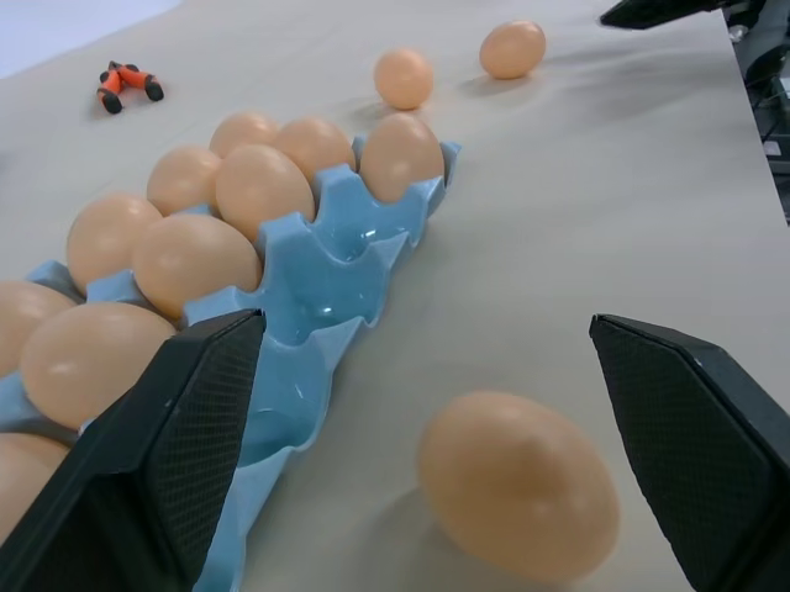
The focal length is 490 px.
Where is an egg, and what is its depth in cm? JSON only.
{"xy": [516, 486], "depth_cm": 11.0}
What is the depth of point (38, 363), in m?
0.131
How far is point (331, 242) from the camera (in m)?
0.206
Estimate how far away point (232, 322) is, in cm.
8.8
